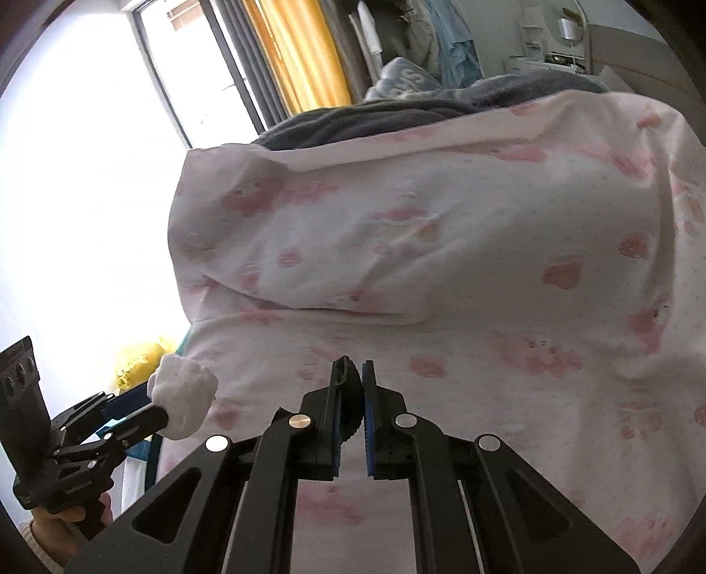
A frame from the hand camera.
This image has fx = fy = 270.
Tell me: the point at (305, 512) or the point at (414, 341), which is nearer the camera?
=> The point at (305, 512).
If I'm looking through this camera, how far away is the point at (415, 457)? In centimetres, please. Roughly is fine.
=> 6 centimeters.
The point at (317, 157) closer than 40 centimeters to the lens?
=> Yes.
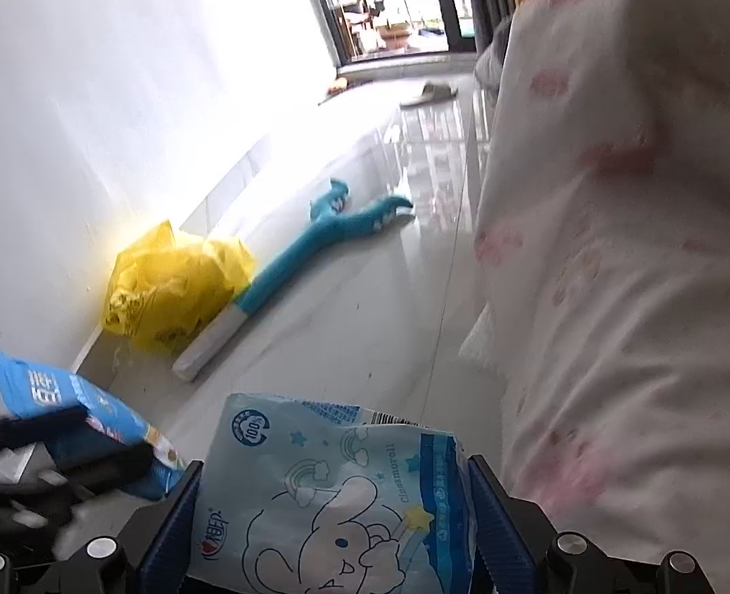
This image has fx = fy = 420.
Tell me: the point at (273, 363) or the point at (296, 55), which is nearer the camera?
=> The point at (273, 363).
If I'm looking through this camera, how far away is the point at (417, 182)? In centimetres, please. Roughly is fine.
=> 108 centimeters.
The point at (441, 391) closer than 30 centimeters to the lens?
=> No.
